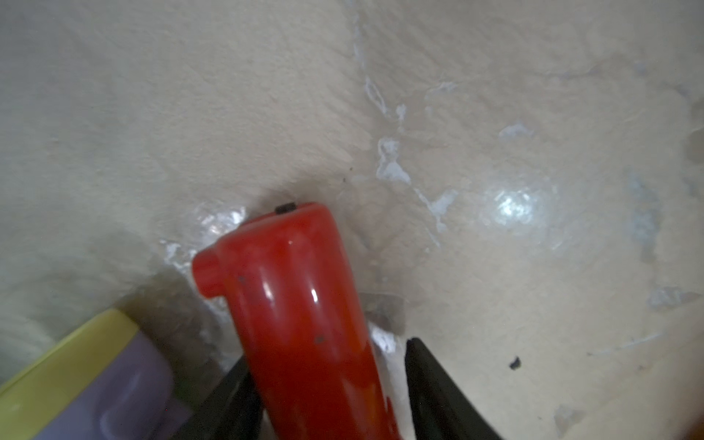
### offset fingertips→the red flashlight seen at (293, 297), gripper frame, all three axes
0.012 m left, then 0.044 m up, then 0.017 m back

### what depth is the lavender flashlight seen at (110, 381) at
0.064 m

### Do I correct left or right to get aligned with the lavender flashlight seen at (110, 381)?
left

